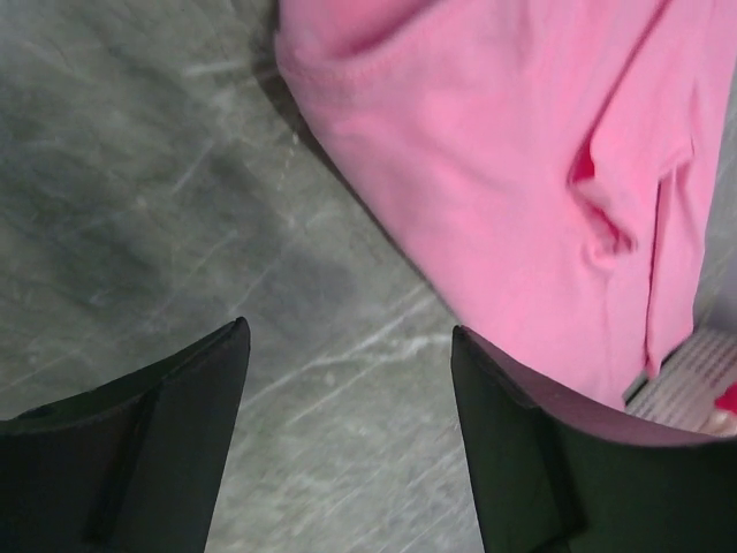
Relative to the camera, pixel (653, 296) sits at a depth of 462 mm.
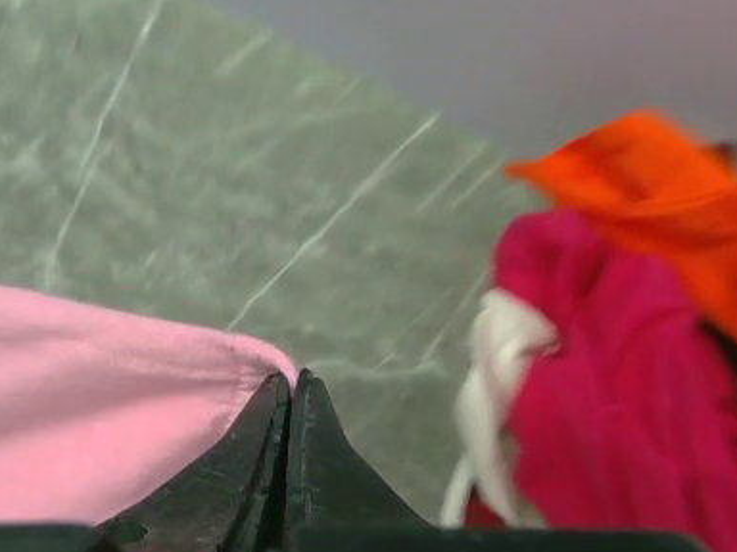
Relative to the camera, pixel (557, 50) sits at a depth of 520 mm.
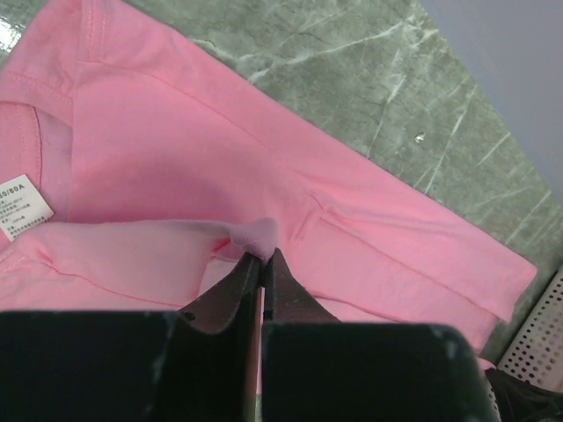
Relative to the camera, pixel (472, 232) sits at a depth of 437 mm.
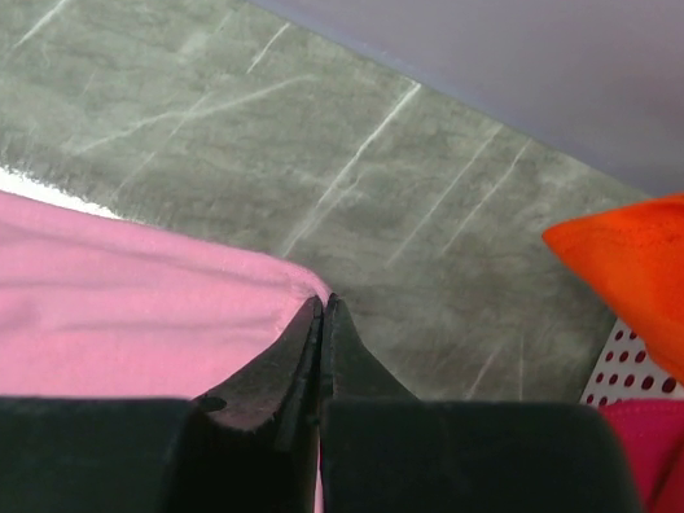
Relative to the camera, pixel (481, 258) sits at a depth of 250 mm.
